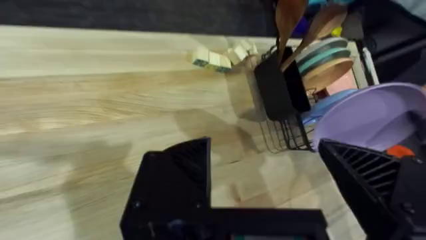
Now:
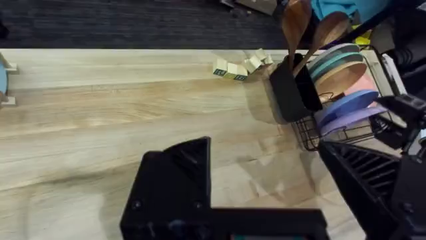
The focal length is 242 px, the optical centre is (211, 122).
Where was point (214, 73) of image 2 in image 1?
[194, 63]
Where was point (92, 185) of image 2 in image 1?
[47, 204]
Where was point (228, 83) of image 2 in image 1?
[209, 74]
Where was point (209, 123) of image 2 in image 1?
[188, 122]
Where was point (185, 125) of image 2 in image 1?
[161, 125]
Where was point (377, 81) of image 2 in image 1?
[355, 74]
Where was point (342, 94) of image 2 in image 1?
[325, 90]
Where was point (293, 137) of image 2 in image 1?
[275, 135]
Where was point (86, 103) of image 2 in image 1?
[35, 99]
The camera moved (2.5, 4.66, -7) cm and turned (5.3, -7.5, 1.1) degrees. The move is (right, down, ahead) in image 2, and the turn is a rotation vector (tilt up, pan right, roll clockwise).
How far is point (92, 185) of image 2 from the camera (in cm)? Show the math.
In image 1: (47, 204)
Lens distortion: small
Corrected for the turn = (47, 204) rotated by (-5.3, 7.5, -1.1) degrees = (87, 225)
Parallax in y = 225 - 185 = 40 px
Pixels from centre = 225 - 122 = 103 px
Depth = (focal length · move down - pixels from centre · move ahead) / parallax = (242 · 4.66 - 103 · (-7)) / 40 = (1127.72 - (-721)) / 40 = 1848.72 / 40 = 46.2 cm
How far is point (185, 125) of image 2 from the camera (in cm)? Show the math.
In image 1: (161, 125)
Lens distortion: small
Corrected for the turn = (161, 125) rotated by (-5.3, 7.5, -1.1) degrees = (193, 148)
Parallax in y = 148 - 125 = 23 px
Pixels from centre = 148 - 122 = 26 px
Depth = (focal length · move down - pixels from centre · move ahead) / parallax = (242 · 4.66 - 26 · (-7)) / 23 = (1127.72 - (-182)) / 23 = 1309.72 / 23 = 56.9 cm
